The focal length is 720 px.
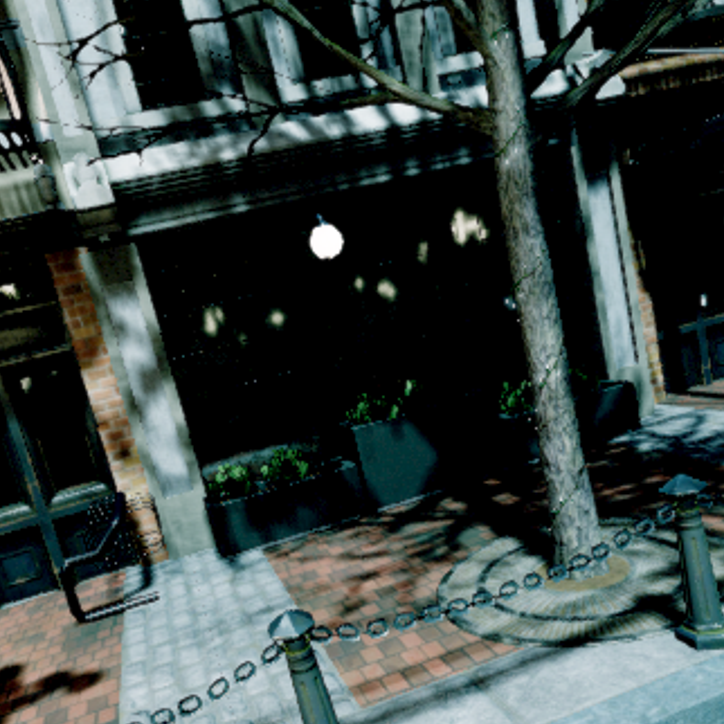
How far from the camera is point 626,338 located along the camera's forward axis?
323 inches

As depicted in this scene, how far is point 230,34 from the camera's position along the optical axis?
6985mm

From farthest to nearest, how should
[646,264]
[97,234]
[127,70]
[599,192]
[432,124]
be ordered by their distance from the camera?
[646,264], [599,192], [432,124], [127,70], [97,234]

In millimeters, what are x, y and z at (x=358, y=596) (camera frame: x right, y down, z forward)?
(-35, 1711, 5031)

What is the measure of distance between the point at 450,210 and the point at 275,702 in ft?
18.0

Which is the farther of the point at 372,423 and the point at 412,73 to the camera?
the point at 412,73

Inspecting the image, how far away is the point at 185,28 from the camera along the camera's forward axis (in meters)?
4.23

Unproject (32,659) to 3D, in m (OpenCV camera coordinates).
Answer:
(-2.53, 2.29, 5.13)

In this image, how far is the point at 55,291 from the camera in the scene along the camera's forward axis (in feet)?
21.8

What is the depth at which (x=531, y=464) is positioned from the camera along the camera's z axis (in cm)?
745

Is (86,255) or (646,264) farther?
(646,264)

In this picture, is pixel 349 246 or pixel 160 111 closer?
pixel 160 111

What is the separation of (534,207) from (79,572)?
17.6 ft

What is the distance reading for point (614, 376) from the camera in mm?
8095

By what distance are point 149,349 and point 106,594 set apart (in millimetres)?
2320

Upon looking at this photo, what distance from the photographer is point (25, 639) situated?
220 inches

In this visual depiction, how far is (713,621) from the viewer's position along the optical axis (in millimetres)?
3516

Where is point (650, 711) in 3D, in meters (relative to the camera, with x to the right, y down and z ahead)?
(1.26, 1.55, 3.08)

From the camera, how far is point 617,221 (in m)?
8.07

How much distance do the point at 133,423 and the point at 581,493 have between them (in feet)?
13.7

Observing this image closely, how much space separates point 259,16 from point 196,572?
5.13 metres

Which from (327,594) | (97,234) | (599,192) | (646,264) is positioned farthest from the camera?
(646,264)

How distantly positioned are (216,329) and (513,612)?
4106 mm
